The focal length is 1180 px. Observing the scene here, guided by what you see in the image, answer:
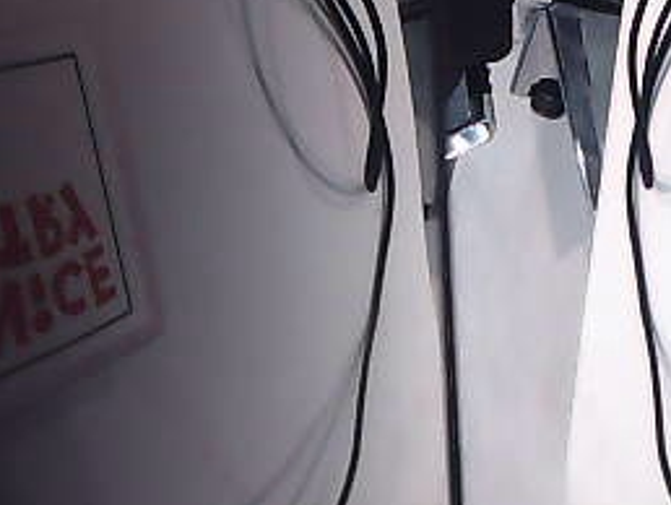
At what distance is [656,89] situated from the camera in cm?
49.0

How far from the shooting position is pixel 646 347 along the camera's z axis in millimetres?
495

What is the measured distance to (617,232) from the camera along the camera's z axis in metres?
0.517

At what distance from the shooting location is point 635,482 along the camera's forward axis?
19.84 inches

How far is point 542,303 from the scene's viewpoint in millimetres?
1976

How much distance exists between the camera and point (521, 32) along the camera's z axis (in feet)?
6.075

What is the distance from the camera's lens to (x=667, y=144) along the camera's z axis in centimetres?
48.1
